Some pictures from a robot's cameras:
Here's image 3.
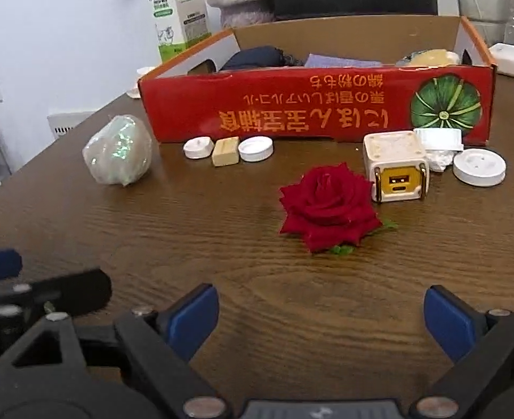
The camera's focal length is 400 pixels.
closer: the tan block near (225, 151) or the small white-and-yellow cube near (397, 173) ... the small white-and-yellow cube
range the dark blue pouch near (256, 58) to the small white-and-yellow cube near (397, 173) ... 288 mm
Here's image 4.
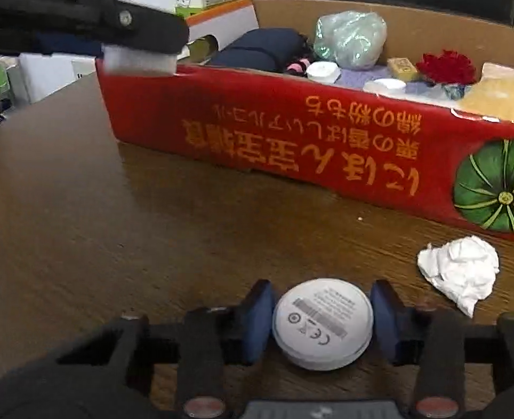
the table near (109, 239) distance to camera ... 217 mm
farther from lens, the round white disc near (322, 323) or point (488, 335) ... the round white disc near (322, 323)
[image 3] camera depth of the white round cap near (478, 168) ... 248 mm
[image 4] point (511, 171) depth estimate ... 153 mm
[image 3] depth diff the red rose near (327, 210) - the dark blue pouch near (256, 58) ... -243 mm
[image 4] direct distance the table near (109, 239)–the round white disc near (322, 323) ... 142 mm
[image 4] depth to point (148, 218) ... 228 mm
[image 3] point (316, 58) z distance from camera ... 480 mm
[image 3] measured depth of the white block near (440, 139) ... 258 mm
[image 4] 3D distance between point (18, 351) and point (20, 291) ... 40 mm
